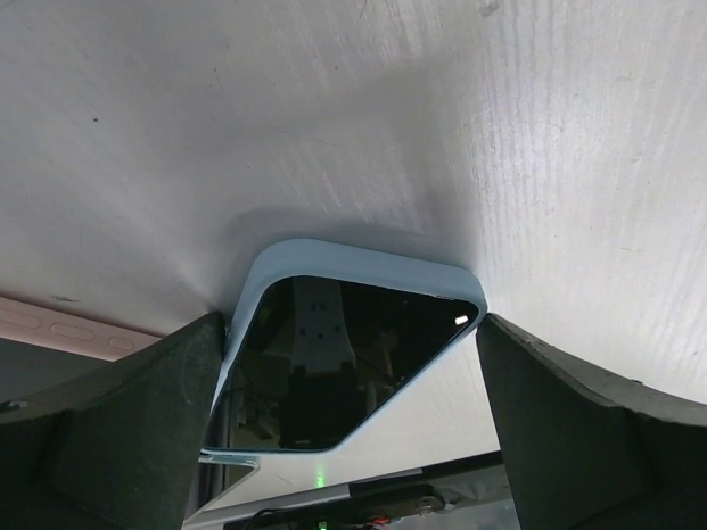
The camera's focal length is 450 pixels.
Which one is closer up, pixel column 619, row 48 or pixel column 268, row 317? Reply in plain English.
When pixel column 619, row 48 and pixel column 268, row 317 are compared by distance to the camera, the closer is pixel column 619, row 48.

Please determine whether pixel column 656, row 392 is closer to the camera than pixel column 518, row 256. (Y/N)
Y

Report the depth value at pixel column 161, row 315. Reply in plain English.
The photo places pixel column 161, row 315 at a depth of 141 mm.

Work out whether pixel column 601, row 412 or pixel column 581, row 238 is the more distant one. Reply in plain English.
As for pixel column 601, row 412 and pixel column 581, row 238, the farther away is pixel column 581, row 238.

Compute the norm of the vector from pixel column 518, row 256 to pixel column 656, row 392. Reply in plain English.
In the real scene, pixel column 518, row 256 and pixel column 656, row 392 are separated by 61 mm, point to point.

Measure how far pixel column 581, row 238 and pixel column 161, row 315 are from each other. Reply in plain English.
The distance of pixel column 581, row 238 from pixel column 161, row 315 is about 132 mm.

